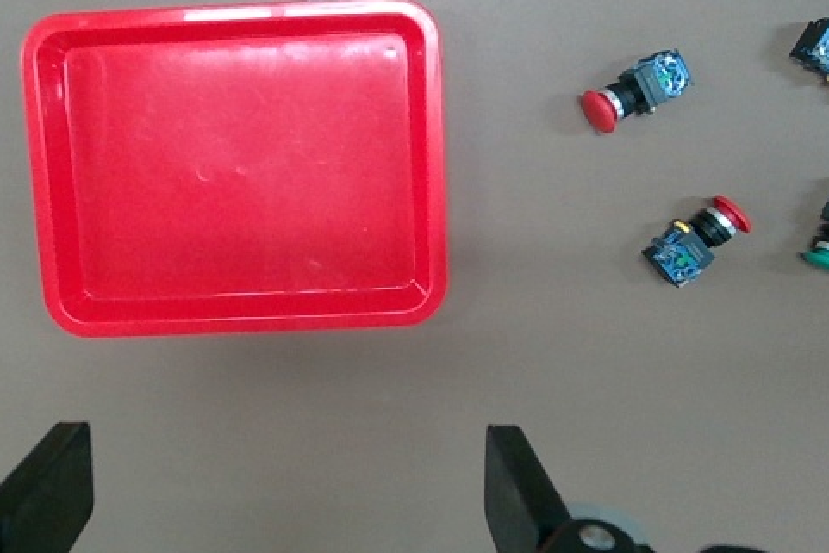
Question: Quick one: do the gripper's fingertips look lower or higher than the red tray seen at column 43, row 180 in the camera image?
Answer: lower

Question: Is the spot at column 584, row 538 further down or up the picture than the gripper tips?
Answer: down

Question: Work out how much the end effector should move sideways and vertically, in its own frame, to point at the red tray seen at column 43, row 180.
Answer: left: 22.6 cm; up: 3.4 cm

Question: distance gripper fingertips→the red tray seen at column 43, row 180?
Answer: 44.5 cm

